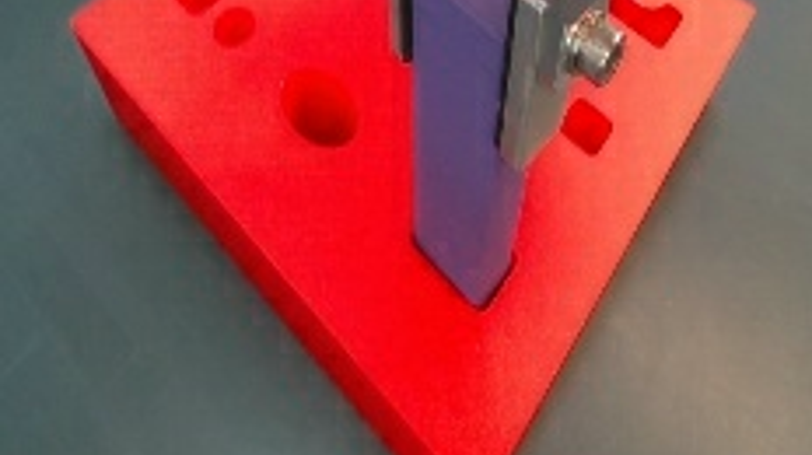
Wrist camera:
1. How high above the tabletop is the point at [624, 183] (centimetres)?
4.8 cm
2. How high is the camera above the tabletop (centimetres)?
22.0 cm
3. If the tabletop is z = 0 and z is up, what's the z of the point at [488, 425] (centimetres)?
4.7 cm
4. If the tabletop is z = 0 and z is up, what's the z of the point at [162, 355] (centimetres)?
0.0 cm
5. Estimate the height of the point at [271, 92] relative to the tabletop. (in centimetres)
4.8 cm
